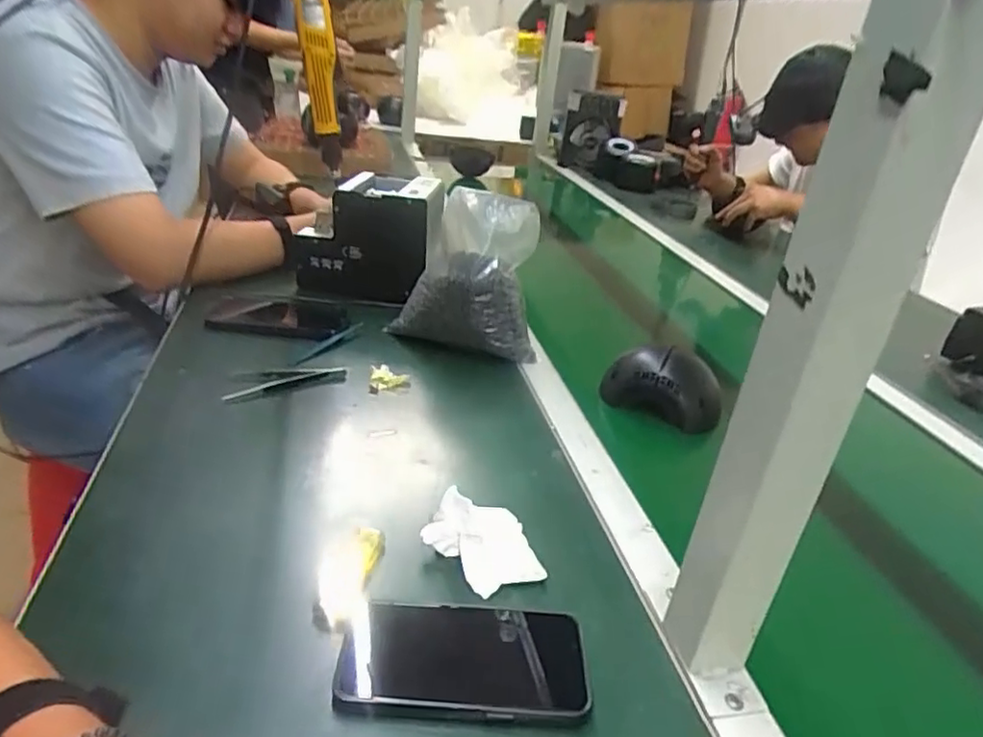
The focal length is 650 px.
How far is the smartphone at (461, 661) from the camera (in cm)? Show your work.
Edge pixels: (337, 658), (585, 668)
True size parallel to the image plane ≈ 15.0 cm
Size in pixels = sqrt((585 - 337)^2 + (668 - 658)^2) = 248 px
Distance = focal length * true size / size in pixels = 650 * 15.0 / 248 = 39.3 cm
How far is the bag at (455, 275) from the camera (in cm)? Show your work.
Edge pixels: (494, 192), (459, 348)
True size parallel to the image plane ≈ 19.1 cm
Size in pixels = sqrt((494 - 459)^2 + (348 - 192)^2) = 160 px
Distance = focal length * true size / size in pixels = 650 * 19.1 / 160 = 77.6 cm
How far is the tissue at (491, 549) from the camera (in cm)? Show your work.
Edge pixels: (447, 488), (541, 581)
True size parallel to the image plane ≈ 9.4 cm
Size in pixels = sqrt((541 - 447)^2 + (581 - 488)^2) = 132 px
Distance = focal length * true size / size in pixels = 650 * 9.4 / 132 = 46.3 cm
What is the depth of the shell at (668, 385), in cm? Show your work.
Edge pixels: (607, 369), (722, 410)
True size parallel to the image plane ≈ 13.0 cm
Size in pixels = sqrt((722 - 607)^2 + (410 - 369)^2) = 122 px
Distance = focal length * true size / size in pixels = 650 * 13.0 / 122 = 69.3 cm
